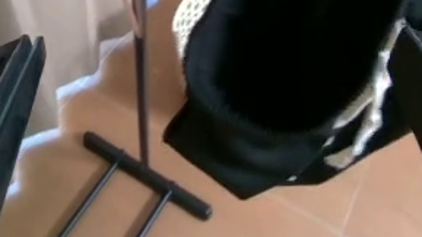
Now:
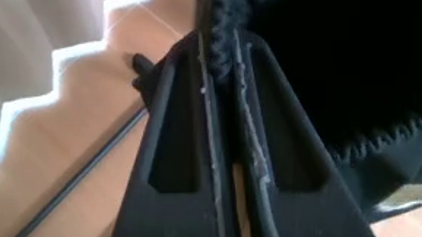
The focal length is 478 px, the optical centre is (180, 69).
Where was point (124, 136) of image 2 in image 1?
[86, 213]
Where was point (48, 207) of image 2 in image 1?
out of view
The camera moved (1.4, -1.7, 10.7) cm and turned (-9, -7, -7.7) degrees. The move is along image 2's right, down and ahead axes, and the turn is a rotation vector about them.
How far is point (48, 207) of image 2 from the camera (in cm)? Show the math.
Match in image 1: out of view, so can't triangulate
Depth by eye ≈ 106.0 cm
